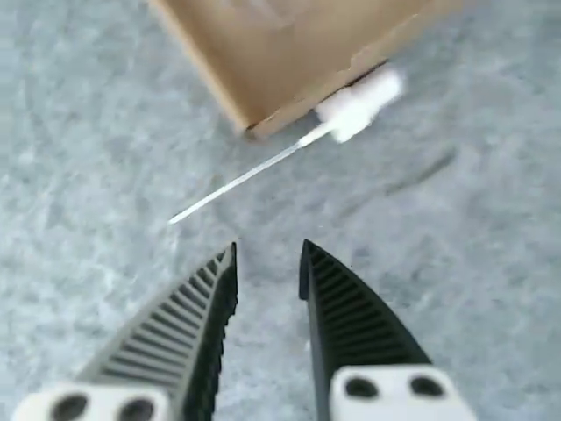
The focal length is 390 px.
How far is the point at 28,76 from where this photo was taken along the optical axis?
214 mm

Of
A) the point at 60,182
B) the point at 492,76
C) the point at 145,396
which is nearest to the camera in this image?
the point at 145,396

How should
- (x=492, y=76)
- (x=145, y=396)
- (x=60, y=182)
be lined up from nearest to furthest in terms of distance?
(x=145, y=396) < (x=492, y=76) < (x=60, y=182)

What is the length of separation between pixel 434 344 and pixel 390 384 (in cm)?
14.4

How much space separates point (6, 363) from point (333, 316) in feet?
0.757

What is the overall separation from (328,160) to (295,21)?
0.229 ft

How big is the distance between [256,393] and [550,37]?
231 mm

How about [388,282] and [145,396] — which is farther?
[388,282]

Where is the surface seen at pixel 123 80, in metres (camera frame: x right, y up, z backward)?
(-0.082, 0.070, -0.207)

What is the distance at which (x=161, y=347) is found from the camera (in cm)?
8.9

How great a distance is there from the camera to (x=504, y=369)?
0.660ft

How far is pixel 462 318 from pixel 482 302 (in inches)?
0.51

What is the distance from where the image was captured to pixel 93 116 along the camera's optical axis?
21.1 cm

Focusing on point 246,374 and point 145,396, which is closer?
point 145,396

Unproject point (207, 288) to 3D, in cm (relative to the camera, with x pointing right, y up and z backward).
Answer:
(-2.0, -2.1, -11.0)

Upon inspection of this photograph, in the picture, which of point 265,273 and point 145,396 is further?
point 265,273

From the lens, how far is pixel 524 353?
0.199 meters

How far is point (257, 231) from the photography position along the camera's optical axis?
0.680ft

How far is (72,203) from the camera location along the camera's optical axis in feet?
0.714

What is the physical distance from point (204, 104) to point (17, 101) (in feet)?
0.346

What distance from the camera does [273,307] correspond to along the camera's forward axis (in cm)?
21.1

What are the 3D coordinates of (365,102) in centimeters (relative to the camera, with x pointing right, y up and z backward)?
(4.1, 5.4, -19.1)

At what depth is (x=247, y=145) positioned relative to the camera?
20.3 cm
